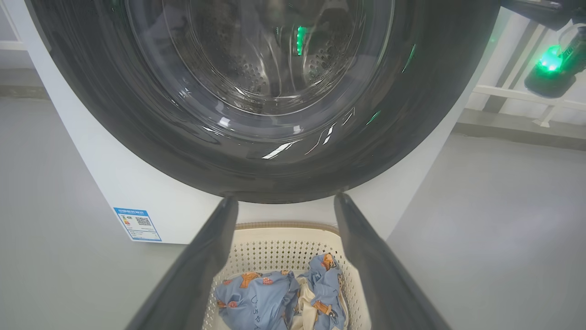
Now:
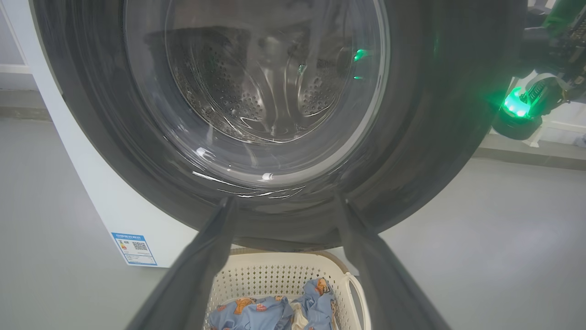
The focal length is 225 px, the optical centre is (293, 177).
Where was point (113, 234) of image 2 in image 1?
[116, 209]
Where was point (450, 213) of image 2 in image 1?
[457, 192]
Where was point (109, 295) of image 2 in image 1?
[114, 270]
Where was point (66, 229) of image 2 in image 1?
[69, 207]
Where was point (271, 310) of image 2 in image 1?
[278, 284]
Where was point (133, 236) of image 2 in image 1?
[137, 211]
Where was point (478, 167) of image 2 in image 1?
[486, 147]
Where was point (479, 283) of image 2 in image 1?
[485, 261]
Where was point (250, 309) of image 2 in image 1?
[257, 282]
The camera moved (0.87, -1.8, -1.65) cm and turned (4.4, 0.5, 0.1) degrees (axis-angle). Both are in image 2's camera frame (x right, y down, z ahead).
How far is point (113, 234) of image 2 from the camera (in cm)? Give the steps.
In image 1: (116, 209)
Lens distortion: small
Without the rotation = (116, 209) rotated by (-4.4, -0.5, -0.1) degrees = (110, 227)
Parallax in y = 227 - 234 = -7 px, too small to triangulate
Depth: about 44.3 cm
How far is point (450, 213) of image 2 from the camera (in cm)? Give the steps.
In image 1: (457, 192)
Lens distortion: small
Without the rotation = (457, 192) rotated by (-4.4, -0.5, -0.1) degrees = (455, 209)
Parallax in x = 455 - 450 = 5 px, too small to triangulate
Depth: about 82.1 cm
